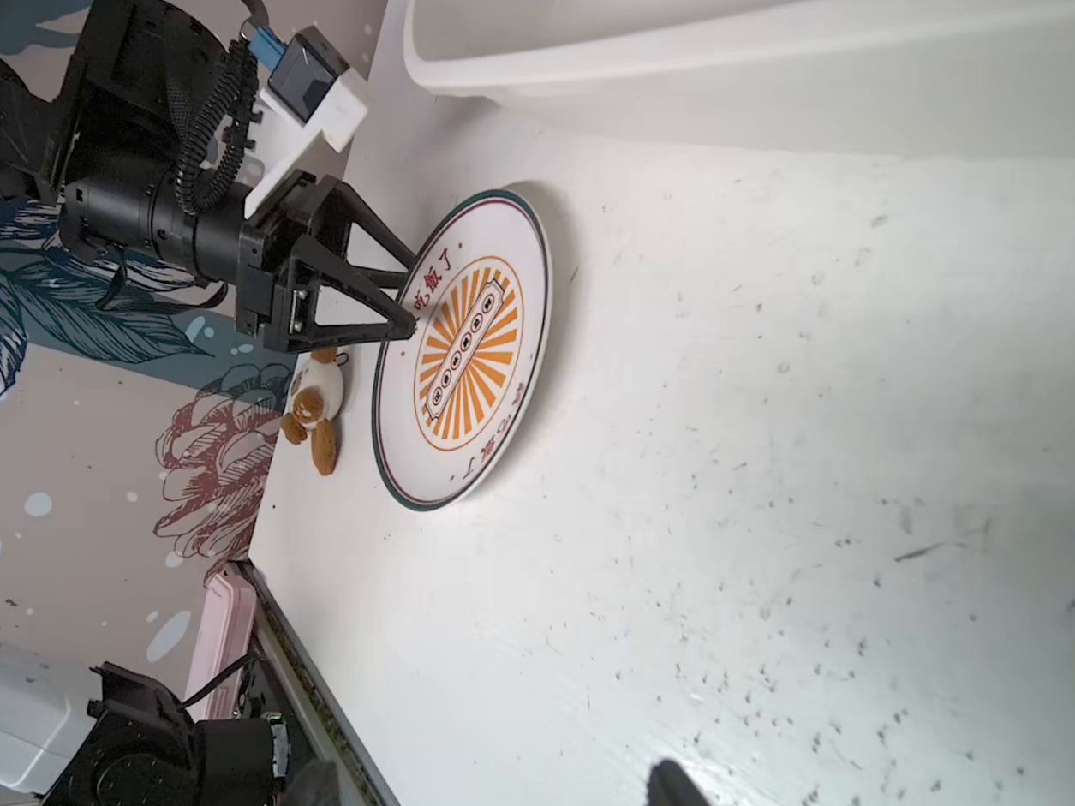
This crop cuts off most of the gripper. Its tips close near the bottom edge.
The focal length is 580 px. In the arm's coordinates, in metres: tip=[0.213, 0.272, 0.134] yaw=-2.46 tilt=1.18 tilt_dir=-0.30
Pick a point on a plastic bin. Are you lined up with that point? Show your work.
Plastic bin: pixel (831, 42)
Going straight down, the gripper lands at: (831, 757)
Error right in the picture: about 0.070 m
Error up in the picture: about 0.112 m
Picture right, in the arm's axes = (cos(yaw), sin(yaw)) = (cos(-2.46), sin(-2.46)) = (-0.777, -0.630)
Picture up, in the arm's axes = (-sin(yaw), cos(yaw)) = (0.630, -0.777)
Move = error right * picture right + error up * picture up = 0.070 * (-0.777, -0.630) + 0.112 * (0.630, -0.777) = (0.016, -0.131) m
Goal = tip + move = (0.213, 0.272) + (0.016, -0.131) = (0.229, 0.141) m
Length of the move = sqrt(0.016^2 + (-0.131)^2) = 0.132 m
Lined up (within 0.02 m)? 0.132 >= 0.02, so no
